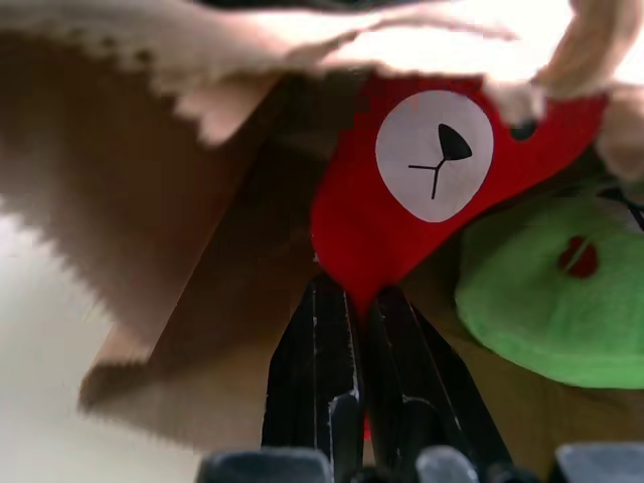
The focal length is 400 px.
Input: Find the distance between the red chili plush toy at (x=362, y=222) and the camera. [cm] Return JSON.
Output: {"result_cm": 8.8}
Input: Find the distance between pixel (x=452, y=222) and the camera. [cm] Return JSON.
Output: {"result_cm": 9.1}
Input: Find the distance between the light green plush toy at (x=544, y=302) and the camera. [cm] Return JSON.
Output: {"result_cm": 12.3}
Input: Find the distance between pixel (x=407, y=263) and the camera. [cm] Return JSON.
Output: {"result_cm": 8.9}
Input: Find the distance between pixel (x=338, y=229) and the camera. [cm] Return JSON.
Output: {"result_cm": 8.8}
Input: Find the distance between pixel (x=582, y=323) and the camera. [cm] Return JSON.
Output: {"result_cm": 11.5}
